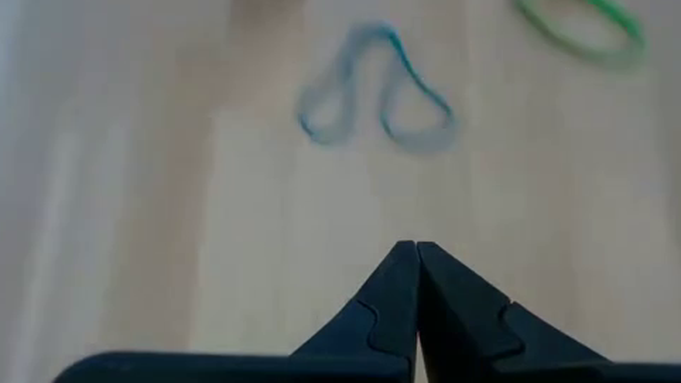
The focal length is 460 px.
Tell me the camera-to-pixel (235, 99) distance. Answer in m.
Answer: Roughly 0.259 metres from the viewpoint.
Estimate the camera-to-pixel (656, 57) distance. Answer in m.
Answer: 0.230 metres, roughly.
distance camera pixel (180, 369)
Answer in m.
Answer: Its depth is about 0.036 metres.
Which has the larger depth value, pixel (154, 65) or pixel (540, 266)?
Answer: Pixel (154, 65) is the farther one.
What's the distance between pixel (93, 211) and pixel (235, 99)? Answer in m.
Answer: About 0.098 metres apart.
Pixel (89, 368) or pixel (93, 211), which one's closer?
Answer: pixel (89, 368)
